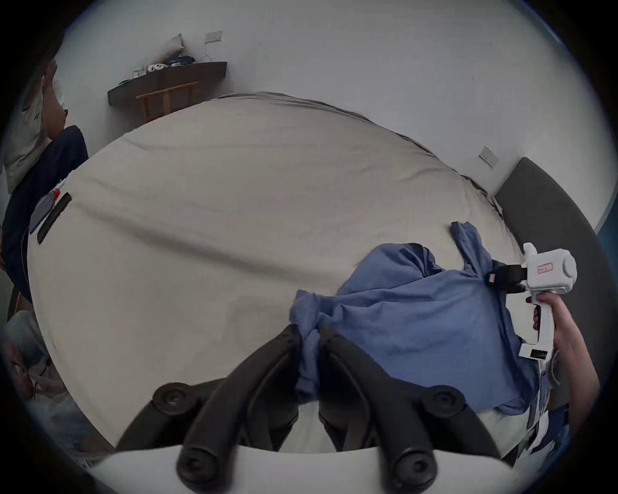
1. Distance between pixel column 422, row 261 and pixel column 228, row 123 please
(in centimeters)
63.0
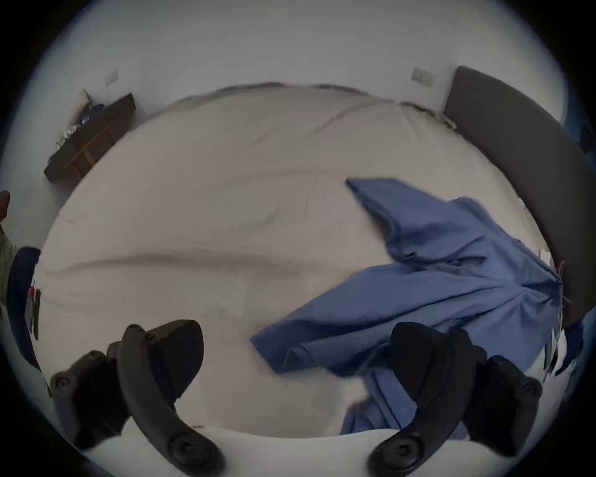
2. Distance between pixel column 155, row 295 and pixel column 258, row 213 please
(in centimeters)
15.0
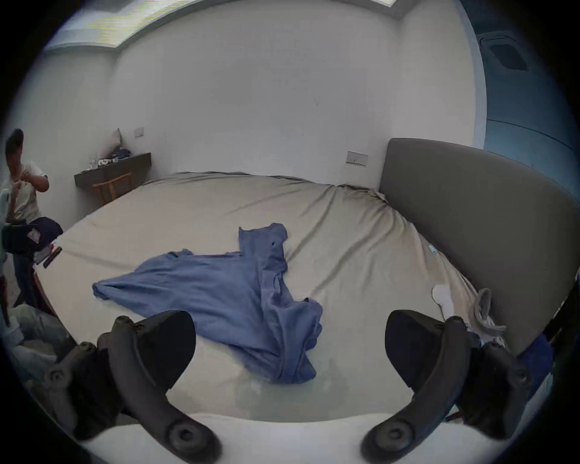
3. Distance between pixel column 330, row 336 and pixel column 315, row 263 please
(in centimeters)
22.5
